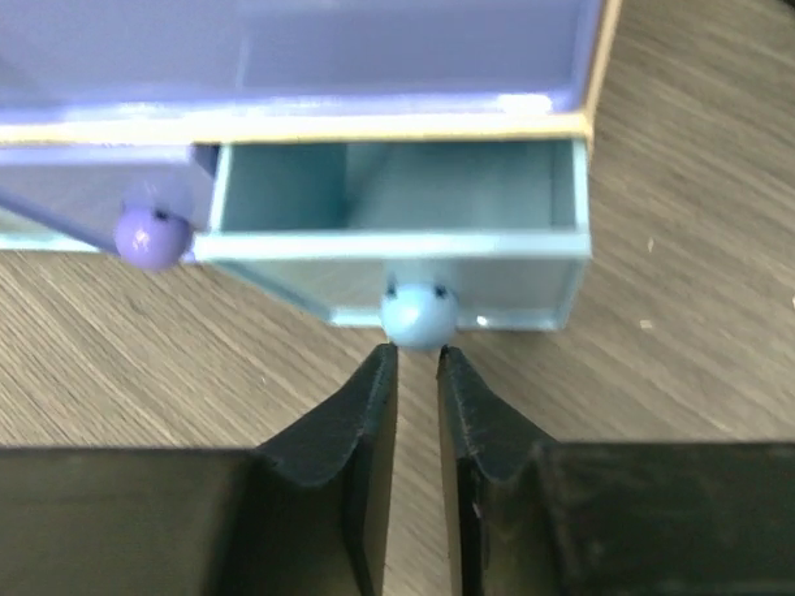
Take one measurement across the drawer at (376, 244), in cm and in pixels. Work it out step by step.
Physical size ≈ 7.4 cm
Edge pixels: (194, 247), (589, 242)
Apparent size = sqrt((589 - 194)^2 + (247 - 242)^2) = 395 px
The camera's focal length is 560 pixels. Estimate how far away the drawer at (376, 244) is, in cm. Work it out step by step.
Distance = focal length * physical size / apparent size = 560 * 7.4 / 395 = 10.5 cm
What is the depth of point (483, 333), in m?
0.17
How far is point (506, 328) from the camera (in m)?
0.17
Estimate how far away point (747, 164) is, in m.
0.17
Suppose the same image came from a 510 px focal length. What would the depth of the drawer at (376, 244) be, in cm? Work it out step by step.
Distance = focal length * physical size / apparent size = 510 * 7.4 / 395 = 9.6 cm
